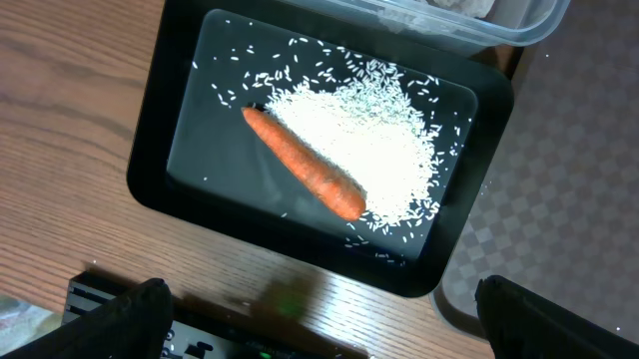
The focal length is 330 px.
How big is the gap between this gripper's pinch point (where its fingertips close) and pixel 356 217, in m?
0.183

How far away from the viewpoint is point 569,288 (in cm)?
28.3

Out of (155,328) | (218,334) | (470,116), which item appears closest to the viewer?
(155,328)

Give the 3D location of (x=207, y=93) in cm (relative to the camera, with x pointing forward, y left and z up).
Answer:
(29.0, 10.3, 7.8)

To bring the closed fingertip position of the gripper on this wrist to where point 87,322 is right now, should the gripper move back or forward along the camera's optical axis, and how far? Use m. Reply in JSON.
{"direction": "back", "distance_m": 0.028}

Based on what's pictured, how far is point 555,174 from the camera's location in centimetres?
27.0

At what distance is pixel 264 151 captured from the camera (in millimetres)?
293

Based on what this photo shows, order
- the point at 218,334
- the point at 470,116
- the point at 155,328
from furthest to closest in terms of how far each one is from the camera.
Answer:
the point at 218,334
the point at 470,116
the point at 155,328

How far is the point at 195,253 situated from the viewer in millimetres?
314

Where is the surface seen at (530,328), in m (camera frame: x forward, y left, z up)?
(0.071, -0.046, -0.033)

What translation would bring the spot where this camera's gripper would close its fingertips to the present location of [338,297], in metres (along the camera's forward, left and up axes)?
(0.211, -0.017, -0.077)

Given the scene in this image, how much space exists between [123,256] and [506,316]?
1.142ft

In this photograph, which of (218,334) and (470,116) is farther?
(218,334)

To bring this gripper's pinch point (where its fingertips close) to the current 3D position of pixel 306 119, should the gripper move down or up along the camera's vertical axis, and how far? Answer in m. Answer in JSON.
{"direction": "up", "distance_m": 0.087}

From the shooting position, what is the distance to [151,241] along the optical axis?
1.042ft

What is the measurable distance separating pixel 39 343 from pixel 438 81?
28.2 cm

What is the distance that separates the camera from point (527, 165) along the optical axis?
0.271 metres

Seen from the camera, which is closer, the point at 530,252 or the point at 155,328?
the point at 155,328

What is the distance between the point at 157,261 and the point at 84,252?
0.260ft

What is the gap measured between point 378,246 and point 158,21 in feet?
0.927

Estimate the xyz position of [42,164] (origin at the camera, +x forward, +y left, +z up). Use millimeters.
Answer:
(317, 276, 16)

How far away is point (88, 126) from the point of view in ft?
1.005

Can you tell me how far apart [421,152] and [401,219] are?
0.062 meters

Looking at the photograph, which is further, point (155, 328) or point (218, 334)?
point (218, 334)

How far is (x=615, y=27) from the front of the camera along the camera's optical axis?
251mm

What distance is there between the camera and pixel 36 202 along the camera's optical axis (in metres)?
0.324

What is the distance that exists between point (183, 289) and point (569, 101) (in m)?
0.386
